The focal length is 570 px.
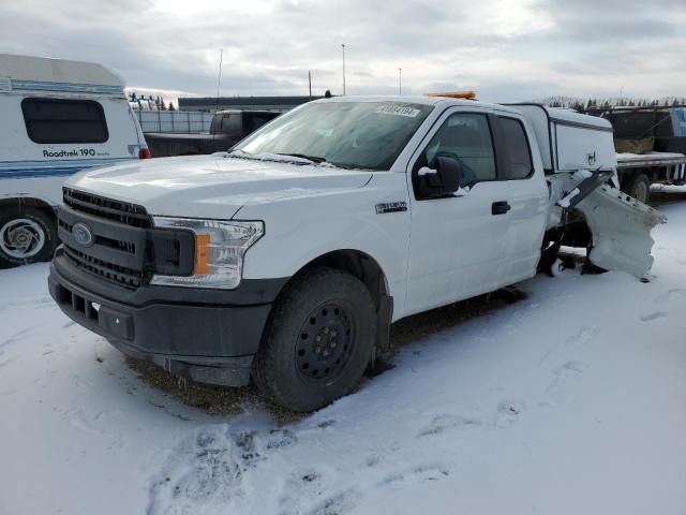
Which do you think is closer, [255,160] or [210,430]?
[210,430]

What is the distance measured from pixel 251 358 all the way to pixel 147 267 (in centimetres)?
70

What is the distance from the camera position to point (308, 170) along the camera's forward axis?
3.53 m

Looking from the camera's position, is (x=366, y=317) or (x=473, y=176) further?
(x=473, y=176)

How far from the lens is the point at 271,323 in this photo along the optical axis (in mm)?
3021

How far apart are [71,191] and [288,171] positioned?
4.46 feet

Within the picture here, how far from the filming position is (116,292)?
2.96 metres

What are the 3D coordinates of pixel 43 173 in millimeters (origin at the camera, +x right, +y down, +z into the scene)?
(-3690, -1036, 6965)

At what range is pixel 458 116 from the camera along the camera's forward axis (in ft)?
13.8

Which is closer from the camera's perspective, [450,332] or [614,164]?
[450,332]

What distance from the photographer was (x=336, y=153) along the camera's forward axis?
3869 mm

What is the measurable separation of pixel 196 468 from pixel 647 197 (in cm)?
1159

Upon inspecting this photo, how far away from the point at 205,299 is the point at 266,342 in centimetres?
44

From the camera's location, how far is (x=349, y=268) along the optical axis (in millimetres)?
3557

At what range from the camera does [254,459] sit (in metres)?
2.85

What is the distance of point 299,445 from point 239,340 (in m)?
0.67

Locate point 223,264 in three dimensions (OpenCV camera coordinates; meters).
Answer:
(-0.59, 0.03, 2.79)

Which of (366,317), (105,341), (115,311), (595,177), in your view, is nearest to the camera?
(115,311)

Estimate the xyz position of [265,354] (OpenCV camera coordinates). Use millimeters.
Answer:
(-418, 522, 3045)

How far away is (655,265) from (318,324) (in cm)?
520

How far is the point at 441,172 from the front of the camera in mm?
3572

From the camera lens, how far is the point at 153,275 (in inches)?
111

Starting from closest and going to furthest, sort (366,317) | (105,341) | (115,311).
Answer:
(115,311)
(366,317)
(105,341)
